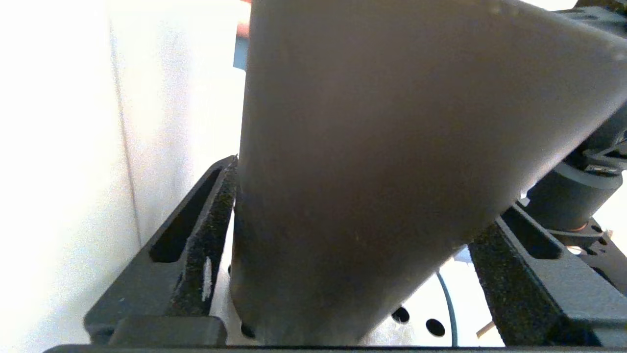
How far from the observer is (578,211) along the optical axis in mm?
329

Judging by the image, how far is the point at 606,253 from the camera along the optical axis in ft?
1.170

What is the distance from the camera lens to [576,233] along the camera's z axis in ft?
1.142

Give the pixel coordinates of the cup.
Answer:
(373, 147)

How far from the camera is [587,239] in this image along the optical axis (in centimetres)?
34.8
